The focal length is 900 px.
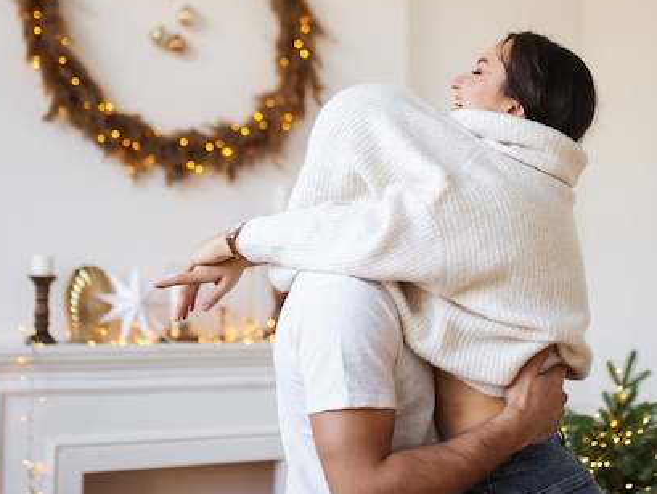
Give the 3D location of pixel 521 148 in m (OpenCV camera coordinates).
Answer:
(0.23, -0.12, 1.07)

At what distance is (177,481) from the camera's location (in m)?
3.17

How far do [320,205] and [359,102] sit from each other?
13 centimetres

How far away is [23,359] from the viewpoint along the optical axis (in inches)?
105

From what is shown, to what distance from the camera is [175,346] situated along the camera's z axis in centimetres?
286

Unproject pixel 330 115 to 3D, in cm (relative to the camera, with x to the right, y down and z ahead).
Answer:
(0, -15, 104)

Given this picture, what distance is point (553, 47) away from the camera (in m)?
1.19

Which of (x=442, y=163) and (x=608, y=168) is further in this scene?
(x=608, y=168)

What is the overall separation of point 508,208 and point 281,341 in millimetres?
302

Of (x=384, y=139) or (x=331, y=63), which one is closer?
(x=384, y=139)

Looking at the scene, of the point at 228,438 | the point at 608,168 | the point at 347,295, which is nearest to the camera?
the point at 347,295

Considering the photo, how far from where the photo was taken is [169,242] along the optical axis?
3.18m

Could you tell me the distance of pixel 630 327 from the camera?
141 inches

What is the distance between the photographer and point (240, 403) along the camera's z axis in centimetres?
299

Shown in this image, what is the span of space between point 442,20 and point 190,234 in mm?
1406

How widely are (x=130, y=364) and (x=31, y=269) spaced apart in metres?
0.43

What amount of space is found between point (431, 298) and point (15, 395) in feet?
6.56

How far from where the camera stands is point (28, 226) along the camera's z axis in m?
2.98

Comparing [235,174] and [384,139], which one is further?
[235,174]

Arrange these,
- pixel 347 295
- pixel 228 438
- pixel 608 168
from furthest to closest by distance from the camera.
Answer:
pixel 608 168 → pixel 228 438 → pixel 347 295

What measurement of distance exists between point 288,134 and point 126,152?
613 mm

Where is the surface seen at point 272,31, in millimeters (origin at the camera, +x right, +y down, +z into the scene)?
(-210, -805, 3371)

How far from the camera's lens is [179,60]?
3.22 m
